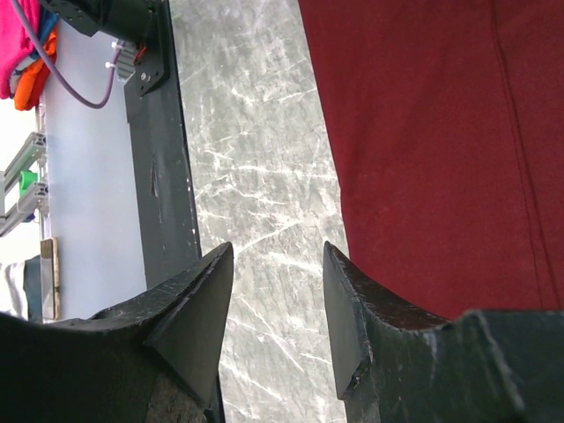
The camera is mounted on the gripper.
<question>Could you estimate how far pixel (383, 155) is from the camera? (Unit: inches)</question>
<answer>10.2 in</answer>
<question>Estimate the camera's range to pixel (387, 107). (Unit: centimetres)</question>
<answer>25.8 cm</answer>
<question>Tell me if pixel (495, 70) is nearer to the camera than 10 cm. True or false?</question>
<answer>false</answer>
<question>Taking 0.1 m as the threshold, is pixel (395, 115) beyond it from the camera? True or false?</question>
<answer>true</answer>
